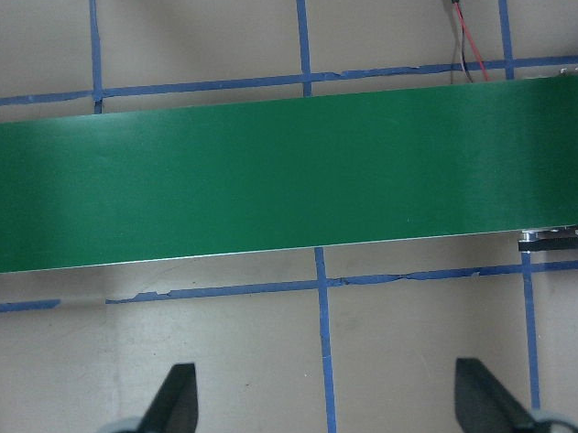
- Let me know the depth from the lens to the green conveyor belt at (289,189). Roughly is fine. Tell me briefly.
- Roughly 416 millimeters.
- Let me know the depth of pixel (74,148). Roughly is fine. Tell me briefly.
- Roughly 421 millimeters.
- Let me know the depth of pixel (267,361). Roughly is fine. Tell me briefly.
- Roughly 486 millimeters.
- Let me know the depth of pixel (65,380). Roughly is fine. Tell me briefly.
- Roughly 488 millimeters.
